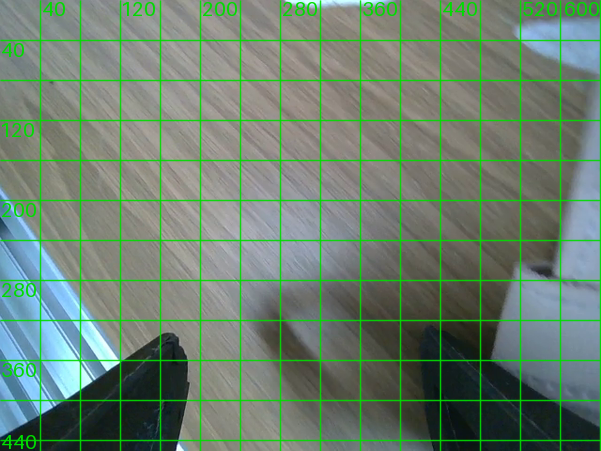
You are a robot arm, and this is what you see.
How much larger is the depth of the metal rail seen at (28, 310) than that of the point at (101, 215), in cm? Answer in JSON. {"estimate_cm": 2}
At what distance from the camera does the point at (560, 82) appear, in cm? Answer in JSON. {"estimate_cm": 8}
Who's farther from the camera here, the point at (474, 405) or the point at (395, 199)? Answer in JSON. {"estimate": "point at (395, 199)"}
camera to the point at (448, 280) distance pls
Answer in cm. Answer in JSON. {"estimate_cm": 10}
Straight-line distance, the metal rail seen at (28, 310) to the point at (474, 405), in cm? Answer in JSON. {"estimate_cm": 18}
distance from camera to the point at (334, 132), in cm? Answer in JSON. {"estimate_cm": 11}
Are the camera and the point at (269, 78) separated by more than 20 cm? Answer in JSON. {"estimate": false}
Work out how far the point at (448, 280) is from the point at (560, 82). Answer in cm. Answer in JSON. {"estimate_cm": 5}
